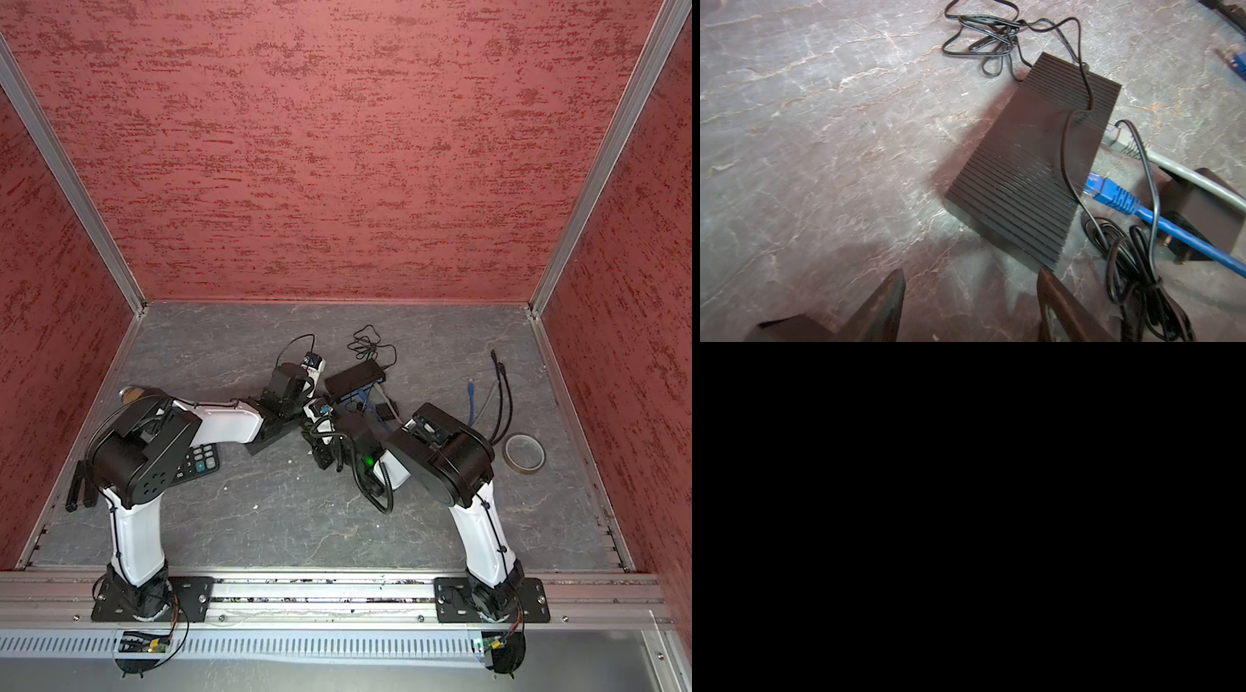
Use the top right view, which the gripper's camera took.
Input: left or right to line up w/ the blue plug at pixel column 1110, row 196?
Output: Right.
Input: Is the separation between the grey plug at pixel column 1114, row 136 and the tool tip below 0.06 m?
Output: No.
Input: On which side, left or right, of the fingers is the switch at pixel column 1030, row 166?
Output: Right.
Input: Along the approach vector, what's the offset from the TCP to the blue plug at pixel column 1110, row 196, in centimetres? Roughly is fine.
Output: 4 cm.
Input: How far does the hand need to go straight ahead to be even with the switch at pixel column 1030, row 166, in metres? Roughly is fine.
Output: 0.04 m.
